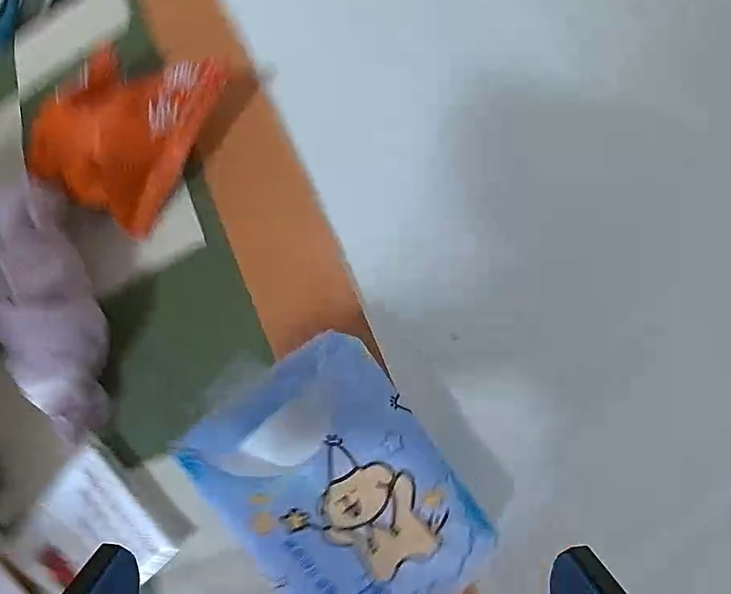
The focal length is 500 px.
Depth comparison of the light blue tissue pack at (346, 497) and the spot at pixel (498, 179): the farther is the spot at pixel (498, 179).
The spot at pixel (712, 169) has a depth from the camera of 18.7 centimetres.
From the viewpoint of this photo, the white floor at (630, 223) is 18.2 centimetres away.
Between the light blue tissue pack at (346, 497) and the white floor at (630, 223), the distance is 15.3 centimetres.
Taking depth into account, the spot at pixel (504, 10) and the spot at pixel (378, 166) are 11.1 centimetres apart.
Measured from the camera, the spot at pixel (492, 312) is 17.7 centimetres away.
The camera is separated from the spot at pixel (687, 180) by 18.5 centimetres.
